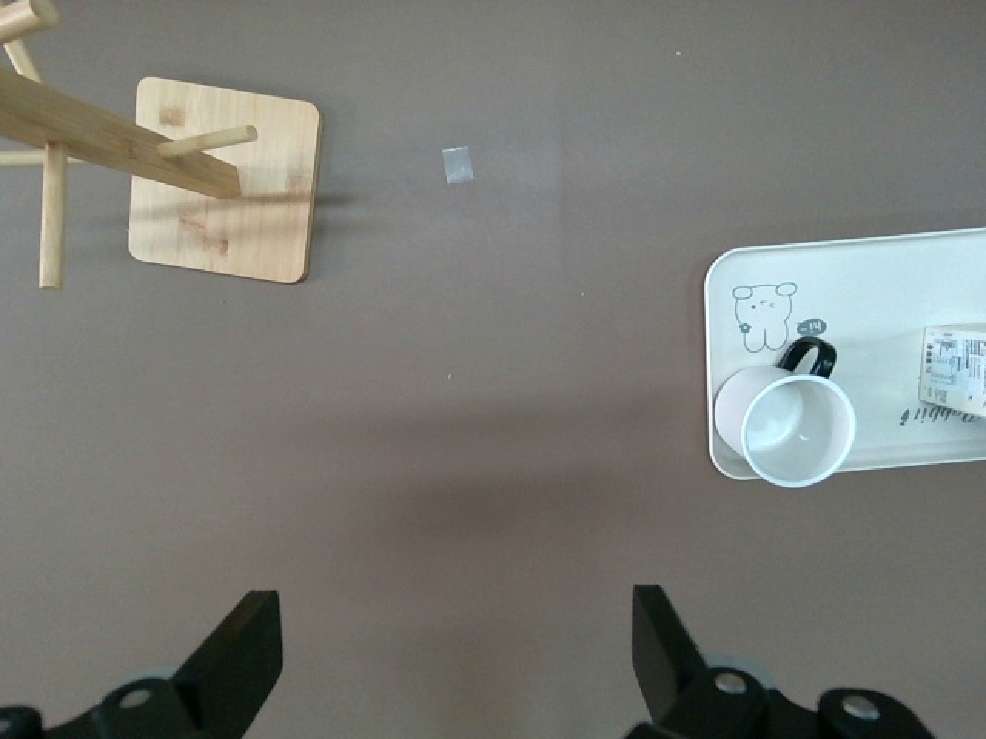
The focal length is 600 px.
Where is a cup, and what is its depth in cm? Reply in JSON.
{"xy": [789, 419], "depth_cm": 57.1}
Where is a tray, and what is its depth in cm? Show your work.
Position in the image: (868, 296)
Opposite edges: (839, 240), (858, 470)
Size in the image = sqrt((858 - 839)^2 + (470 - 240)^2) = 231 px
Physical size ≈ 22.2 cm
Distance = focal length * physical size / size in the image = 600 * 22.2 / 231 = 57.7 cm
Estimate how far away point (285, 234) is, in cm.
54.0
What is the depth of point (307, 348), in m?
0.562
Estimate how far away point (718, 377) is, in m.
0.564
